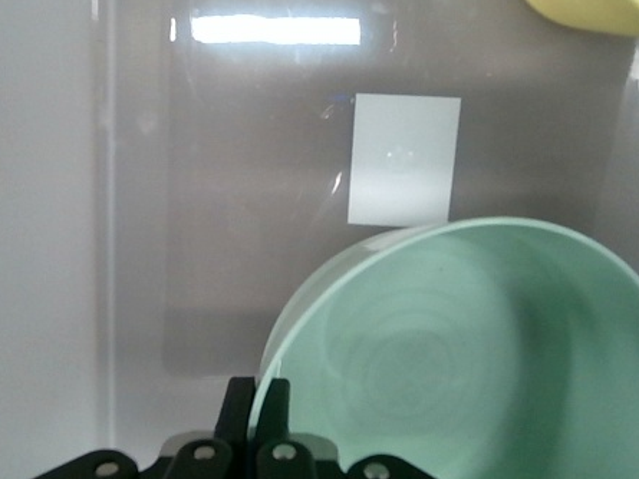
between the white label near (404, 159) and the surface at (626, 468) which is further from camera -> the white label near (404, 159)
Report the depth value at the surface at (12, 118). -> 19.3 cm
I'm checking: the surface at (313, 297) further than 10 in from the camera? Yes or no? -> no
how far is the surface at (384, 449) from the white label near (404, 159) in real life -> 10.1 cm
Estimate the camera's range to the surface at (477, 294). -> 18.5 cm
